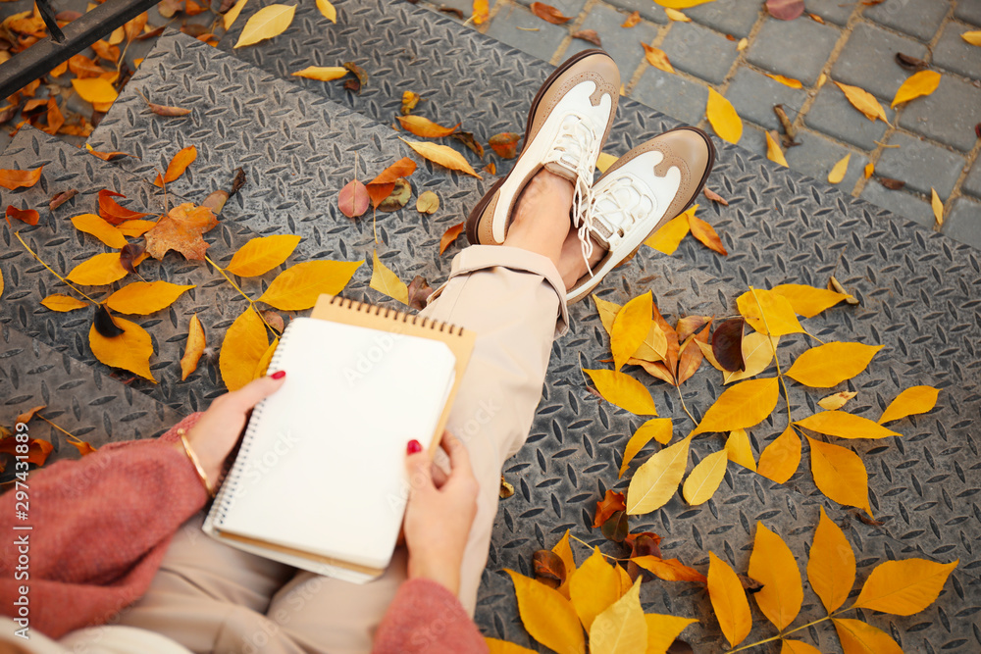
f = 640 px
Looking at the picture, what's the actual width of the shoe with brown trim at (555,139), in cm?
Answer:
About 9.2 cm across.
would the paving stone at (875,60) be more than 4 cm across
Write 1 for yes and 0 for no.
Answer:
1
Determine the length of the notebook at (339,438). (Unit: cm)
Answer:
Probably 20.3 cm.
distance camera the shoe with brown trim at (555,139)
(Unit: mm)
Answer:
Estimated at 731 mm.
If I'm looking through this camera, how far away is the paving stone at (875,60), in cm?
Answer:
The camera is 79.1 cm from the paving stone at (875,60).
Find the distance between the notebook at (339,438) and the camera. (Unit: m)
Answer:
Estimated at 0.470 m.
